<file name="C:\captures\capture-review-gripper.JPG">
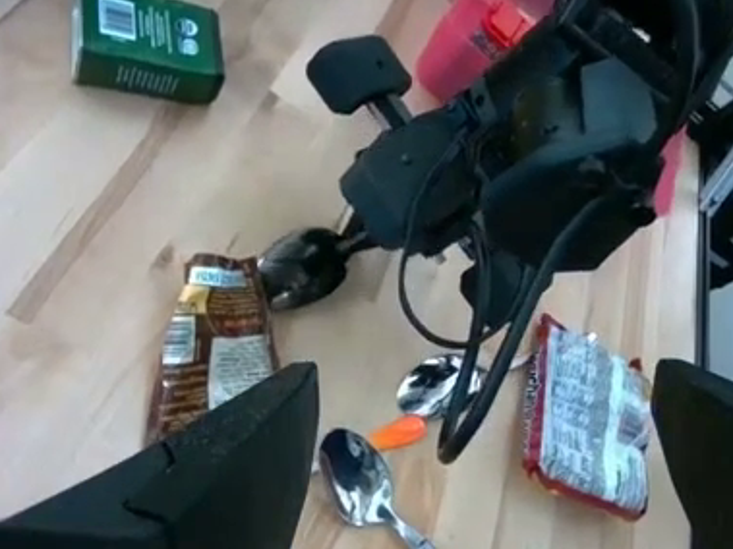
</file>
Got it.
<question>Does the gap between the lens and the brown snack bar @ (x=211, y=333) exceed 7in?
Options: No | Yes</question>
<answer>Yes</answer>
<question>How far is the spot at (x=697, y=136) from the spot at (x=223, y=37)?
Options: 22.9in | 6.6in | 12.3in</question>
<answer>22.9in</answer>
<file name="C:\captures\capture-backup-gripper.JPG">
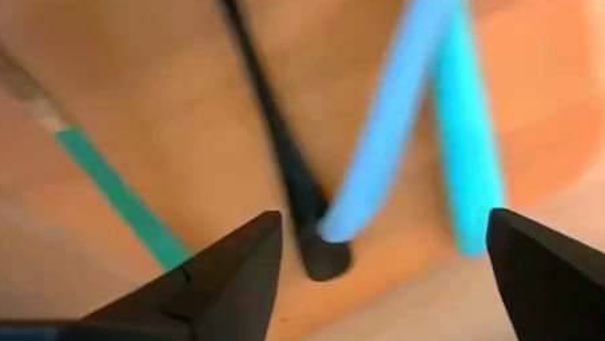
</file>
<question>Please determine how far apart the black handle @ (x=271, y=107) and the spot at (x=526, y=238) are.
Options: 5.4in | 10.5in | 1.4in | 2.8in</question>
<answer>2.8in</answer>
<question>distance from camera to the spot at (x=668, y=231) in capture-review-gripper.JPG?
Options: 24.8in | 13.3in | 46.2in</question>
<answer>24.8in</answer>
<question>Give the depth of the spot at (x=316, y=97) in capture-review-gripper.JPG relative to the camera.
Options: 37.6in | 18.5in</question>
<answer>18.5in</answer>
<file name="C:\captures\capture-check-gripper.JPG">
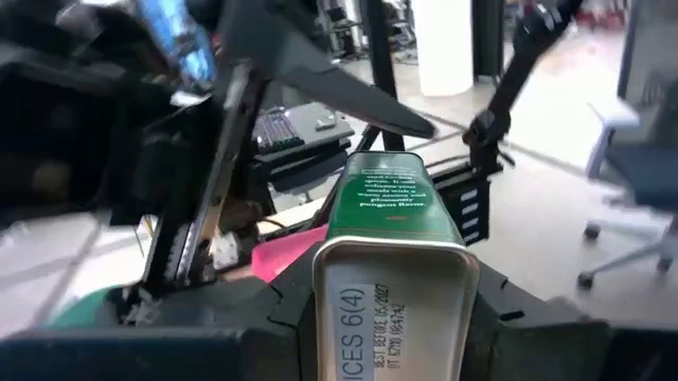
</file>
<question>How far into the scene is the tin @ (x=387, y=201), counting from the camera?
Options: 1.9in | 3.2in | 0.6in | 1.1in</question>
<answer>3.2in</answer>
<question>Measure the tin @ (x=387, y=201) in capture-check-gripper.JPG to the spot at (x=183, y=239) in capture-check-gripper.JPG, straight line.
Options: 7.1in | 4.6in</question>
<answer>4.6in</answer>
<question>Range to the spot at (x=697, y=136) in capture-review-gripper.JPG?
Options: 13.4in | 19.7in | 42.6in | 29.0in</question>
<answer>29.0in</answer>
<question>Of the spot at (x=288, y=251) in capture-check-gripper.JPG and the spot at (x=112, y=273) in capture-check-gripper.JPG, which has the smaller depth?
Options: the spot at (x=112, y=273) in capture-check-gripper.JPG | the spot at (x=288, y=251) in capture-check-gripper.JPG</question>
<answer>the spot at (x=288, y=251) in capture-check-gripper.JPG</answer>
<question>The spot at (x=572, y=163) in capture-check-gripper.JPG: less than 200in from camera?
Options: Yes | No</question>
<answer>Yes</answer>
